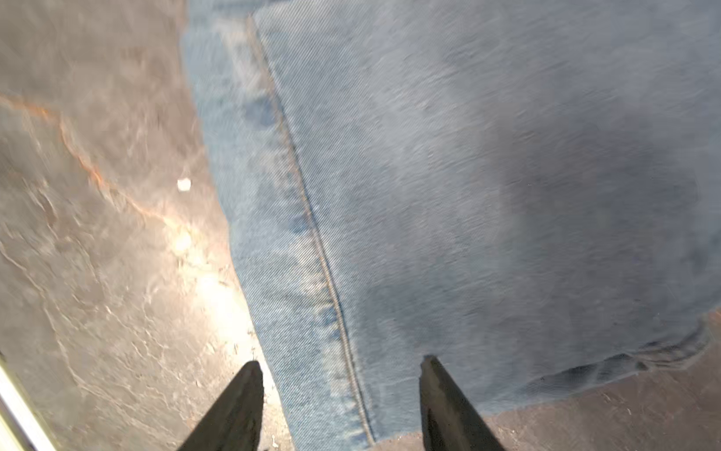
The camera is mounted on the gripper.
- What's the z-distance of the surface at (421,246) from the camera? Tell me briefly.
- Somewhere near 17 centimetres.
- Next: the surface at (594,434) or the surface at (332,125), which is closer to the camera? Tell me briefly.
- It looks like the surface at (332,125) is nearer.
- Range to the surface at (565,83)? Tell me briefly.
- The depth is 18 centimetres.
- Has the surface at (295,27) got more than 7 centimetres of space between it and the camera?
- Yes
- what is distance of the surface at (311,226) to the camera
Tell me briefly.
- 17 centimetres from the camera.
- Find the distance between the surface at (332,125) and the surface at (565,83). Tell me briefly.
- It's about 14 centimetres.
